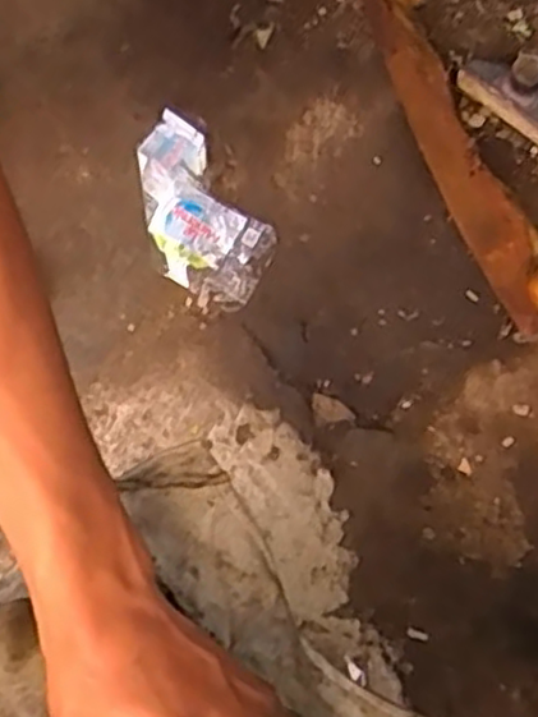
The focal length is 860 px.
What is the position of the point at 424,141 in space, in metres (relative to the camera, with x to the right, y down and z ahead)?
(0.163, -0.228, 0.905)

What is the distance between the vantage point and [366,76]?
0.939m

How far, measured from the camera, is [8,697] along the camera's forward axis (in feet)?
1.142

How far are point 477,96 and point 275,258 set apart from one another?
0.883ft

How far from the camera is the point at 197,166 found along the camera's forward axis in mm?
944

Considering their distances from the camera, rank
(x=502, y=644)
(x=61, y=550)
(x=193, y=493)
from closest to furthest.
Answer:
(x=61, y=550) → (x=193, y=493) → (x=502, y=644)

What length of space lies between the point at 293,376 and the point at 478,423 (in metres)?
0.199

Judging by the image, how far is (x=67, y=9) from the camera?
0.985 meters

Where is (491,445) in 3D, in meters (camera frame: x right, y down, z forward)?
(0.230, 0.090, 0.906)

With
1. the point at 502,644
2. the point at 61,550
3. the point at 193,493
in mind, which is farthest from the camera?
the point at 502,644

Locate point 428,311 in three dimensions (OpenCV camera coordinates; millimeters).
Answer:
(168, -50, 916)

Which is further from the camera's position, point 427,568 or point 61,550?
point 427,568

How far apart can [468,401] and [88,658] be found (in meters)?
0.657

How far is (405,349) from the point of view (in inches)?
36.07

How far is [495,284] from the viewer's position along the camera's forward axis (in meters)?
0.900

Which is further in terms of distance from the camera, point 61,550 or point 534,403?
point 534,403

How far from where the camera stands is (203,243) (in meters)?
0.927

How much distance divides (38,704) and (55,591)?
0.203ft

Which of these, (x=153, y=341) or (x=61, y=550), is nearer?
(x=61, y=550)

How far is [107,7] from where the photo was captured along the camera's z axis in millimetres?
985

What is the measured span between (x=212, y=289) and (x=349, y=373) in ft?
0.565

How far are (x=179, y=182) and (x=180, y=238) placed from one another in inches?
2.56

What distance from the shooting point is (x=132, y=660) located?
1.058ft
